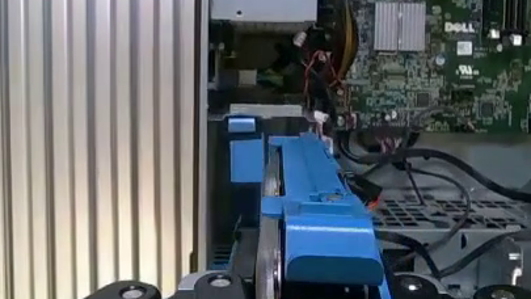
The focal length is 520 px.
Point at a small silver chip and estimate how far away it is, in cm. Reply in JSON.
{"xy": [400, 19], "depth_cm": 45.3}
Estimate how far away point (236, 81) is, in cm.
34.9
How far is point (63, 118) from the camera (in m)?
0.488
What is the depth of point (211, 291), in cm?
10.3
